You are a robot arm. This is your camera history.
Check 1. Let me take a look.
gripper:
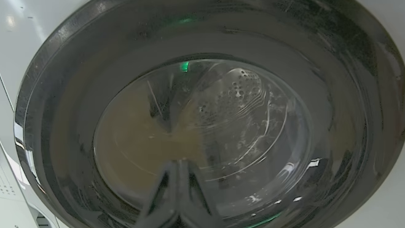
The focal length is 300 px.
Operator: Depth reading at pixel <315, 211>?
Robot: 48.5 centimeters
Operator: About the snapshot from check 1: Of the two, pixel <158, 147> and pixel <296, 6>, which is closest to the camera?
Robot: Pixel <296, 6>
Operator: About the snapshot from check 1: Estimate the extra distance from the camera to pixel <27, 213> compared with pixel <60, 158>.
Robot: 10.6 centimeters
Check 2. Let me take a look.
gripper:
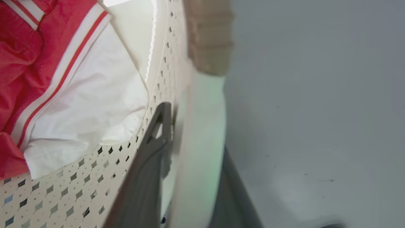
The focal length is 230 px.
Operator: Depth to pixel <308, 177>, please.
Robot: 57.0 centimeters
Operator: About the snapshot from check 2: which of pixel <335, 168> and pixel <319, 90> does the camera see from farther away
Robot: Pixel <335, 168>
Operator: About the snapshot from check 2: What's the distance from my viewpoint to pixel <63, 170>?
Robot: 21.8 centimeters
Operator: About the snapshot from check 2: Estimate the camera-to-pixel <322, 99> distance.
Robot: 49.4 centimeters
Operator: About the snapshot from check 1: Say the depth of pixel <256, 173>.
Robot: 50.1 centimeters
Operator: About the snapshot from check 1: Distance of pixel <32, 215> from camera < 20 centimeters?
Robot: No
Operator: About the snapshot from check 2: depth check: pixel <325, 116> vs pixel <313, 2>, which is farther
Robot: Pixel <325, 116>
